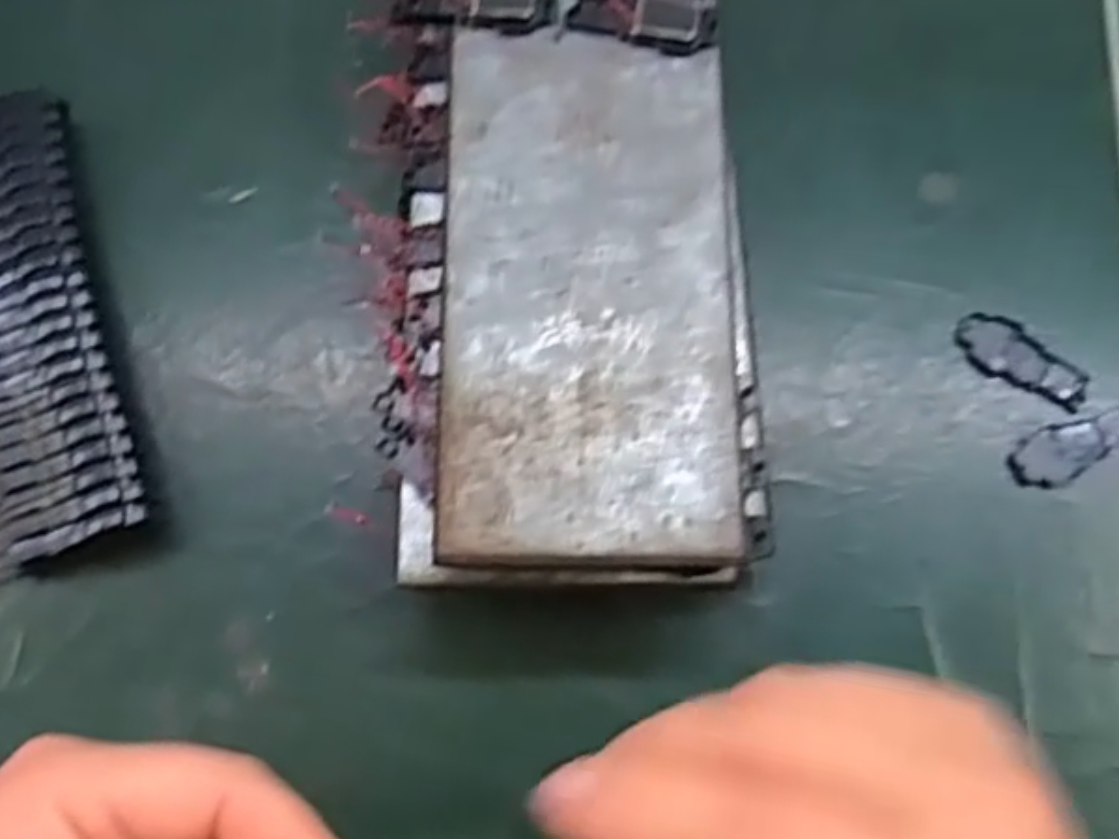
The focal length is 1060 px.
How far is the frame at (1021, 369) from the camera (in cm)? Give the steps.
Edge pixels: (954, 330), (1088, 388)
Real size: about 4.2 cm
Size in pixels = sqrt((1088 - 954)^2 + (388 - 330)^2) = 146 px
Depth = focal length * real size / size in pixels = 1060 * 4.2 / 146 = 30.5 cm
